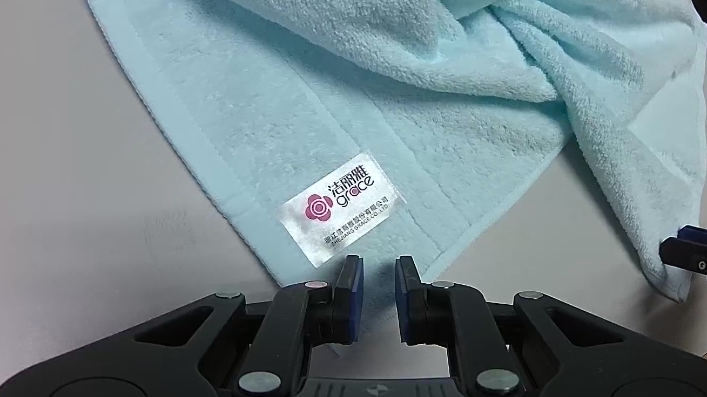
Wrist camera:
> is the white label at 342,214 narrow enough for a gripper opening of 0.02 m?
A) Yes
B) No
B
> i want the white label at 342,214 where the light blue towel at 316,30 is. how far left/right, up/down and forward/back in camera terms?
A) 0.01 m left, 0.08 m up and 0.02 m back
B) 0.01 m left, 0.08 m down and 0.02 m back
A
